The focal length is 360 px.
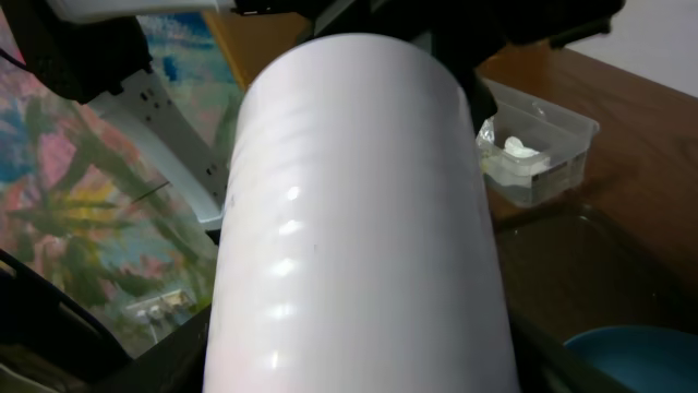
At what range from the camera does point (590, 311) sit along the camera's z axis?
386mm

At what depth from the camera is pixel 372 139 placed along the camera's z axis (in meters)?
0.070

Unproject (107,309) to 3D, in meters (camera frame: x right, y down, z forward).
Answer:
(-0.940, 0.453, 1.383)

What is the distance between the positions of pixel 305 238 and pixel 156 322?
1.694m

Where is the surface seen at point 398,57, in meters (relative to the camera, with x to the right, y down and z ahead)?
(0.012, -0.032, 0.081)

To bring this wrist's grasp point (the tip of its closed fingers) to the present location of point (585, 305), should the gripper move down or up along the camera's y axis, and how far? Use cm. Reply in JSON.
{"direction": "down", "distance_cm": 8.9}

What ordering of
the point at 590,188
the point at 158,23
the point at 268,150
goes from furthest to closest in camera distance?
the point at 158,23 > the point at 590,188 > the point at 268,150

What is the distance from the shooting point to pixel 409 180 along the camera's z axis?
6.8 cm

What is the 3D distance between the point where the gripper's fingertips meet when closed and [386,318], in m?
0.042

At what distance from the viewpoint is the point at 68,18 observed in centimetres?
29.4

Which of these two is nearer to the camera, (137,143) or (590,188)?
(137,143)

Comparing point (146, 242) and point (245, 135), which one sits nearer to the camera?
point (245, 135)

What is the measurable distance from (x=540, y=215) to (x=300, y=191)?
0.525 meters

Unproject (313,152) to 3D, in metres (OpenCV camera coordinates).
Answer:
(-0.006, -0.008, 0.069)

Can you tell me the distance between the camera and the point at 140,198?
3.691 feet

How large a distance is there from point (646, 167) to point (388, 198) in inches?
24.76

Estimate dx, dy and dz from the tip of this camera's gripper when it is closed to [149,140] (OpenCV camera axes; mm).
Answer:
(-208, -93, 280)

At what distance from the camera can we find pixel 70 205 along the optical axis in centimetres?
110.4

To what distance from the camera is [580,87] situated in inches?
28.66

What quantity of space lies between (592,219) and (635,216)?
4.9 centimetres

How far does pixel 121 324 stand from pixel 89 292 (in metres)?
0.211

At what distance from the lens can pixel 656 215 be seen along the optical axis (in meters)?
0.452

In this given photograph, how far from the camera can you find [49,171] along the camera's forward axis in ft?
3.379

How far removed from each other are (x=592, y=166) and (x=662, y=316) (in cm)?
26.1

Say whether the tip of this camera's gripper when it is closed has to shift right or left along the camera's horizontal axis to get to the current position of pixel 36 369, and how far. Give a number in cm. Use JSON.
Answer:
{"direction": "left", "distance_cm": 18.1}

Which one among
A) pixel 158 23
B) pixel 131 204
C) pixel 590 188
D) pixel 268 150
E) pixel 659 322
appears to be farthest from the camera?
pixel 131 204

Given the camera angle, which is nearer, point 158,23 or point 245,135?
point 245,135
